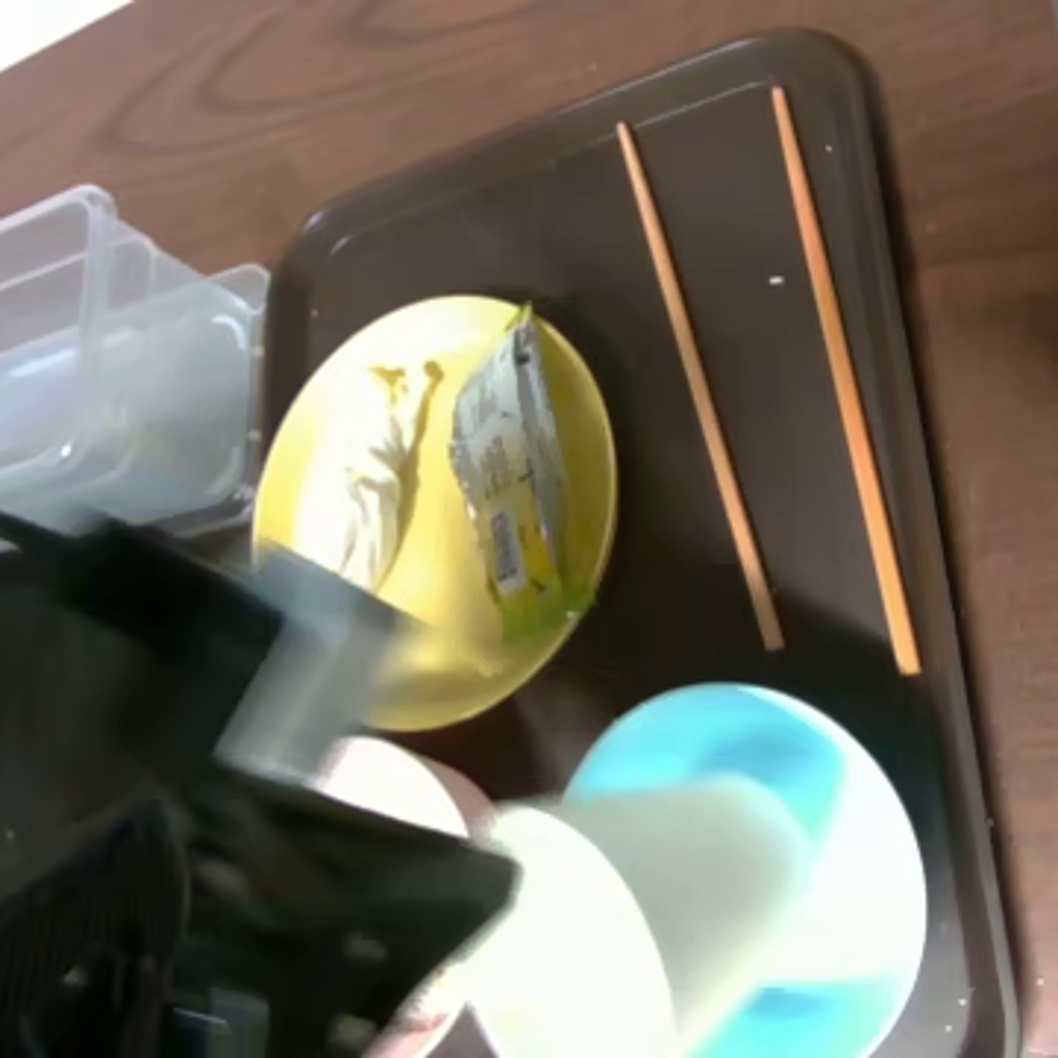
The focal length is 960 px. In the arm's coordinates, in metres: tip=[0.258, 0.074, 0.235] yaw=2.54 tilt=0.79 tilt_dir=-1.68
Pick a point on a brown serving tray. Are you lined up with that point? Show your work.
Brown serving tray: at (504, 221)
Spot straight below the gripper: (961, 802)
Gap right in the picture ~ -0.178 m
Gap up in the picture ~ 0.251 m
Picture right, in the arm's axes = (cos(yaw), sin(yaw)) = (cos(2.54), sin(2.54)) = (-0.824, 0.566)
Picture up, in the arm's axes = (-sin(yaw), cos(yaw)) = (-0.566, -0.824)
Move = gap right * picture right + gap up * picture up = -0.178 * (-0.824, 0.566) + 0.251 * (-0.566, -0.824) = (0.005, -0.308) m
Goal = tip + move = (0.258, 0.074) + (0.005, -0.308) = (0.263, -0.234) m
Distance to move = sqrt(0.005**2 + (-0.308)**2) = 0.308 m
Lined up (within 0.02 m)? 0.308 >= 0.02, so no
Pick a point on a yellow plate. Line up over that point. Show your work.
Yellow plate: at (451, 671)
Spot straight below the gripper: (961, 802)
Gap right in the picture ~ -0.197 m
Gap up in the picture ~ 0.049 m
Picture right, in the arm's axes = (cos(yaw), sin(yaw)) = (cos(2.54), sin(2.54)) = (-0.824, 0.566)
Picture up, in the arm's axes = (-sin(yaw), cos(yaw)) = (-0.566, -0.824)
Move = gap right * picture right + gap up * picture up = -0.197 * (-0.824, 0.566) + 0.049 * (-0.566, -0.824) = (0.135, -0.152) m
Goal = tip + move = (0.258, 0.074) + (0.135, -0.152) = (0.393, -0.078) m
Distance to move = sqrt(0.135**2 + (-0.152)**2) = 0.203 m
Already lined up (within 0.02 m)? 0.203 >= 0.02, so no
